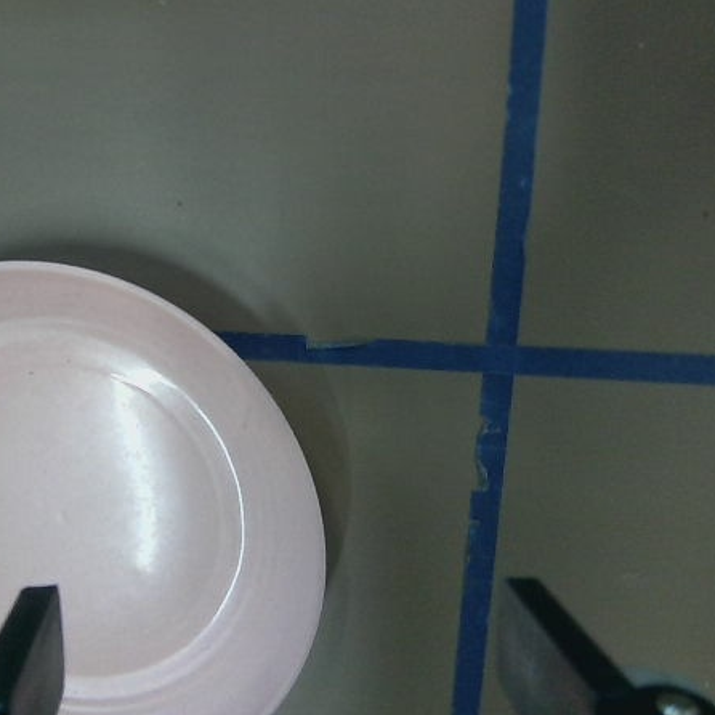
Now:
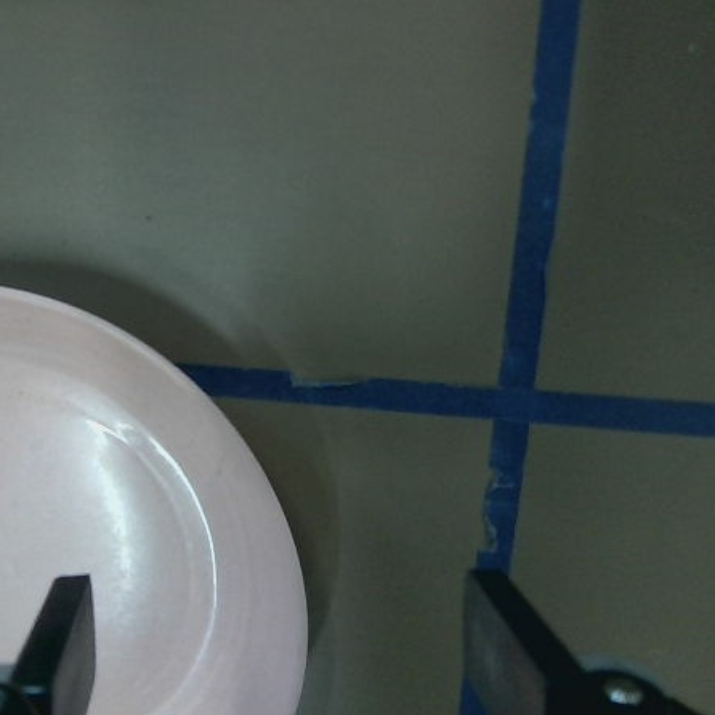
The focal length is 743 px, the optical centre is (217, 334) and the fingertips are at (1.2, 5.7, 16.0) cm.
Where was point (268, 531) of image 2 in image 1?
[290, 477]
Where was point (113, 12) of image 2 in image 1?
[146, 23]
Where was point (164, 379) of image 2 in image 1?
[198, 341]
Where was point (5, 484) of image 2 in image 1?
[55, 443]
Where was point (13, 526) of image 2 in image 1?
[62, 480]
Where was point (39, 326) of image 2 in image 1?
[86, 299]
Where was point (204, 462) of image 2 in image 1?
[232, 417]
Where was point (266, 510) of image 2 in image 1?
[288, 459]
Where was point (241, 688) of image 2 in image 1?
[266, 620]
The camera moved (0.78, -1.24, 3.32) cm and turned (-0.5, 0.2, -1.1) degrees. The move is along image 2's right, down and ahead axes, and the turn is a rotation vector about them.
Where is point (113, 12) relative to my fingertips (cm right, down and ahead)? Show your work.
Same point in image 1: (146, 23)
Lens distortion: small
Corrected for the turn = (146, 23) rotated by (0.5, -0.2, 1.1) degrees = (149, 14)
Parallax in x = 149 − 113 = 36 px
Pixels from centre = 149 − 217 = -68 px
Depth = (focal length × move right − pixels from centre × move ahead) ÷ parallax = (743 × 0.78 − (-68) × 3.32) ÷ 36 = (579.54 − (-225.76)) ÷ 36 = 805.3 ÷ 36 = 22.4 cm
Right of the camera = (x − centre x) × depth ÷ focal length = (113 − 217) × 22.4 ÷ 743 = -3.1 cm
Down from the camera = (y − centre y) × depth ÷ focal length = (12 − 334) × 22.4 ÷ 743 = -9.7 cm
From the fingertips = (right, down, depth) − fingertips = (-3.1, -9.7, 22.4) − (1.2, 5.7, 16.0) = (-4.3, -15.4, 6.4) cm
Would the fingertips close on that exact spot? no
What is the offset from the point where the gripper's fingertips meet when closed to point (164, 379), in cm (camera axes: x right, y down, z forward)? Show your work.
Same point in image 1: (198, 341)
Lens distortion: small
Corrected for the turn = (198, 341) rotated by (0.5, -0.2, 1.1) degrees = (195, 334)
Parallax in y = 334 − 379 = -45 px
Pixels from centre = 334 − 334 = 0 px
Depth = (focal length × move down − pixels from centre × move ahead) ÷ parallax = (743 × (-1.24) − 0 × 3.32) ÷ (-45) = (-921.32 − 0) ÷ (-45) = -921.32 ÷ (-45) = 20.5 cm
Right of the camera = (x − centre x) × depth ÷ focal length = (164 − 217) × 20.5 ÷ 743 = -1.5 cm
Down from the camera = (y − centre y) × depth ÷ focal length = (379 − 334) × 20.5 ÷ 743 = 1.2 cm
From the fingertips = (right, down, depth) − fingertips = (-1.5, 1.2, 20.5) − (1.2, 5.7, 16.0) = (-2.7, -4.5, 4.5) cm
Would the fingertips close on that exact spot? no
